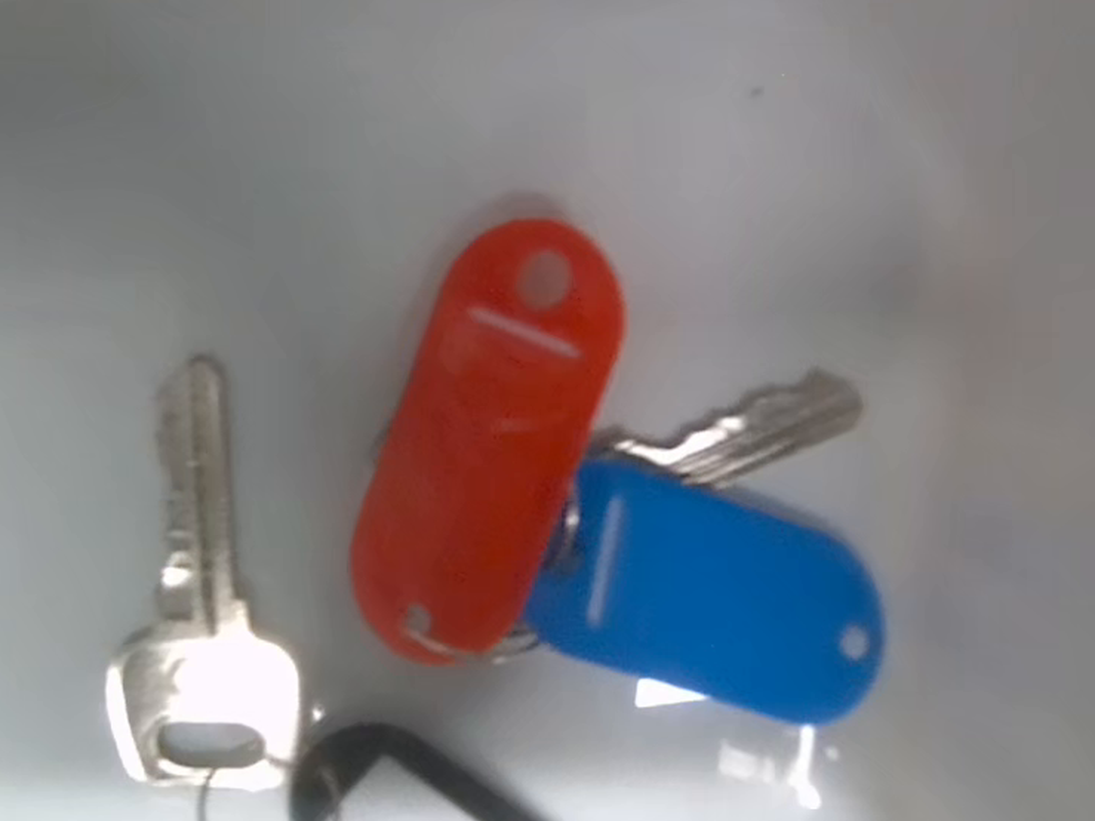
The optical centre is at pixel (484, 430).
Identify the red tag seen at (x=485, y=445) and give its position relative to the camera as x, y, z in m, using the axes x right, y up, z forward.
[0.003, 0.000, 0.107]
